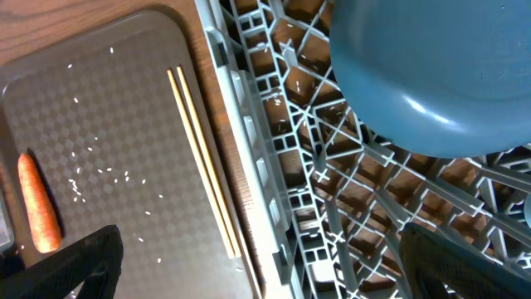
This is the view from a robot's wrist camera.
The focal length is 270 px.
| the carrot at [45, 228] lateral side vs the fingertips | Left |
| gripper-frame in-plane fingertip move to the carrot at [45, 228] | Left by 0.289 m, down by 0.173 m |
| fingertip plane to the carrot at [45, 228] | 0.203 m |
